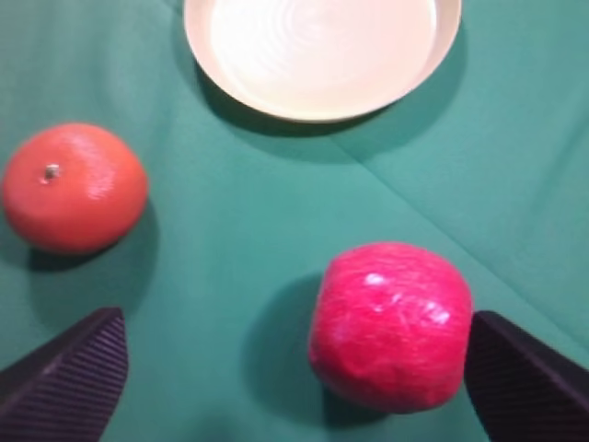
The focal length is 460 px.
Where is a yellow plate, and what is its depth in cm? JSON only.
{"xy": [322, 54], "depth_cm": 31.1}
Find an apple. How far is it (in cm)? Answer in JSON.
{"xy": [390, 324], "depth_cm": 18.8}
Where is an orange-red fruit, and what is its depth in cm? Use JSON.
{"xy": [75, 187], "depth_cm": 24.0}
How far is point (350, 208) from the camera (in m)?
0.281
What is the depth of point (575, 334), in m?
0.256
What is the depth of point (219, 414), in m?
0.251
